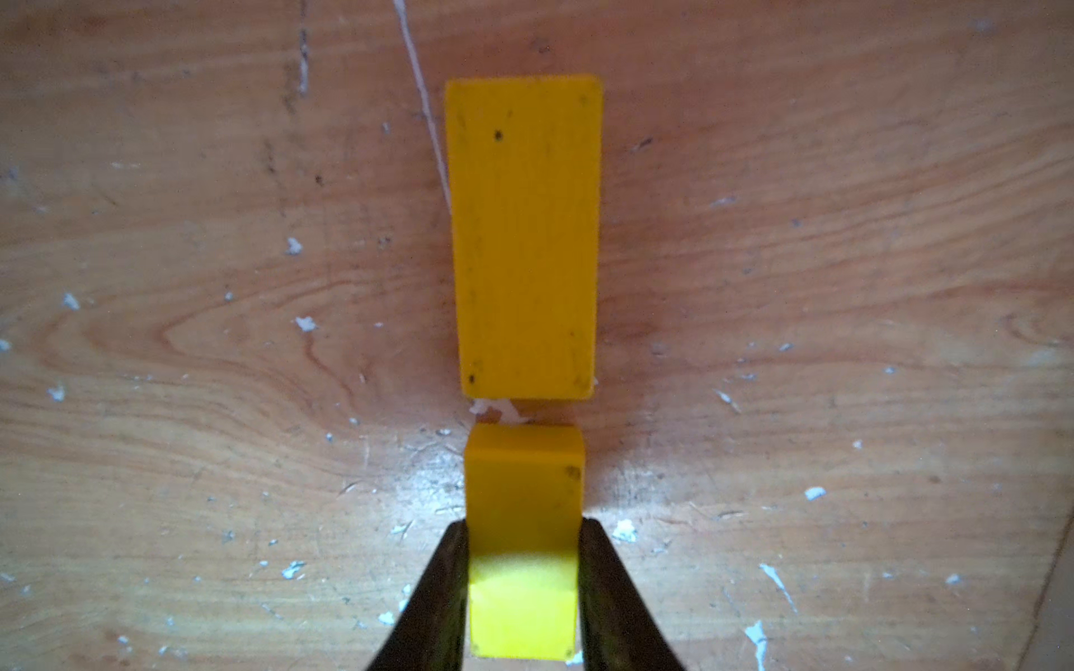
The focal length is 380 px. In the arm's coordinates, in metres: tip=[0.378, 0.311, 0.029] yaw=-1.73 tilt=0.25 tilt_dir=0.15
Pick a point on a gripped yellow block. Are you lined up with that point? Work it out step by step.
Gripped yellow block: at (524, 471)
Where the gripper would land: (529, 542)
Offset right in the image ≈ -0.001 m
Offset up in the image ≈ 0.022 m
Image right, in the arm's axes = (cos(yaw), sin(yaw)) = (cos(-1.73), sin(-1.73)) = (-0.159, -0.987)
Image up, in the arm's axes = (-sin(yaw), cos(yaw)) = (0.987, -0.159)
Move = offset right × image right + offset up × image up = -0.001 × (-0.159, -0.987) + 0.022 × (0.987, -0.159) = (0.022, -0.003) m
Goal = tip + move = (0.378, 0.311) + (0.022, -0.003) = (0.400, 0.308) m
Distance to move = √(0.022² + (-0.003)²) = 0.022 m
Lined up (within 0.02 m)? 0.022 ≥ 0.02, so no
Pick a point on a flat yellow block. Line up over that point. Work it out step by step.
Flat yellow block: at (527, 239)
Where the gripper would land: (529, 542)
Offset right in the image ≈ -0.001 m
Offset up in the image ≈ 0.070 m
Image right, in the arm's axes = (cos(yaw), sin(yaw)) = (cos(-1.73), sin(-1.73)) = (-0.159, -0.987)
Image up, in the arm's axes = (-sin(yaw), cos(yaw)) = (0.987, -0.159)
Move = offset right × image right + offset up × image up = -0.001 × (-0.159, -0.987) + 0.070 × (0.987, -0.159) = (0.069, -0.010) m
Goal = tip + move = (0.378, 0.311) + (0.069, -0.010) = (0.447, 0.301) m
Distance to move = √(0.069² + (-0.010)²) = 0.070 m
Lined up before the move (within 0.02 m)? 0.070 ≥ 0.02, so no
